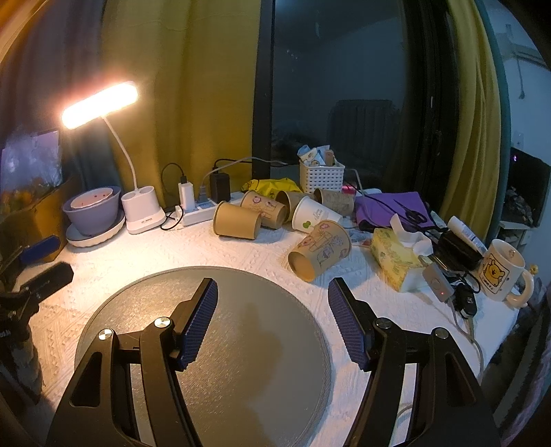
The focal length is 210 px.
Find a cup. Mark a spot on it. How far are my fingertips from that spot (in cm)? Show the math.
Where the fingertips would meet: pixel (274, 283), depth ≈ 12.9 cm
Cup: pixel (328, 244), depth ≈ 29.6 cm
Ahead = object depth − fingertip depth = 29.6 − 12.9 = 16.7 cm
Right of the fingertips ≈ 7.8 cm
Down from the fingertips ≈ -0.9 cm
Straight-line distance = √(ahead² + right² + down²) = √(16.7² + 7.8² + (-0.9)²) = 18.5 cm
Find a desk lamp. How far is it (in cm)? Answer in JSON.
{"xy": [144, 213], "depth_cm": 44.4}
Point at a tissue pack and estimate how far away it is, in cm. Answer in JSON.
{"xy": [402, 269], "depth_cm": 26.2}
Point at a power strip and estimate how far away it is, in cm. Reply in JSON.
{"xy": [203, 213], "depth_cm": 46.3}
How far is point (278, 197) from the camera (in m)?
0.47
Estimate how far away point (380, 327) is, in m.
0.07
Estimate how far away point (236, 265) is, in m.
0.34
